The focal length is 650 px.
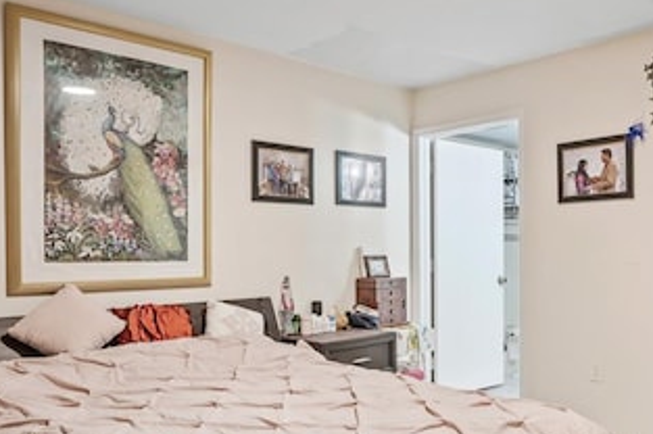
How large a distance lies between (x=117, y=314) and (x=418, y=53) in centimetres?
246

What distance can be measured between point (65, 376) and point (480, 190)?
13.0ft

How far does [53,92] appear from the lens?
3.47m

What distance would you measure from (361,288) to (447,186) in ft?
4.17

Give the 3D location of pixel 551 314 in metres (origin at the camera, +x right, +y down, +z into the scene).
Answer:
(1.53, 0.66, 4.27)

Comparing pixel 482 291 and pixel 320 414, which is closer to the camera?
pixel 320 414

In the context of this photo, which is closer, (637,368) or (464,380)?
(637,368)

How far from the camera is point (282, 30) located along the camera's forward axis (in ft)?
12.9

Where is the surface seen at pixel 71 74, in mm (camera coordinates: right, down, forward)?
(-1302, -729, 3543)

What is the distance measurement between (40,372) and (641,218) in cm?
333

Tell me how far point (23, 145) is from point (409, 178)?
2836 mm

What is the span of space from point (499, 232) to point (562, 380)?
1.89 m

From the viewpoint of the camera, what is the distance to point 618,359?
154 inches

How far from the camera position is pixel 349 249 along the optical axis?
15.6 ft

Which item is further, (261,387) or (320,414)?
(261,387)

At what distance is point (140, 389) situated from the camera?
2.57 m

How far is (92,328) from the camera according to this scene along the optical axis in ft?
10.6

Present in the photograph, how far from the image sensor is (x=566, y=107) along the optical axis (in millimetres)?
4247

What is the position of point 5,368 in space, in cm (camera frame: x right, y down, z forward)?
(-131, 63, 276)

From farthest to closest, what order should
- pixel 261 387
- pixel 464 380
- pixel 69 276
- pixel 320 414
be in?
pixel 464 380 → pixel 69 276 → pixel 261 387 → pixel 320 414

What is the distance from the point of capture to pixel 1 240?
3.29 m

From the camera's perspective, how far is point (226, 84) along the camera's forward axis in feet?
13.6

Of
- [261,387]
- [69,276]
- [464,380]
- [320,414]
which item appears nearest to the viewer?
[320,414]
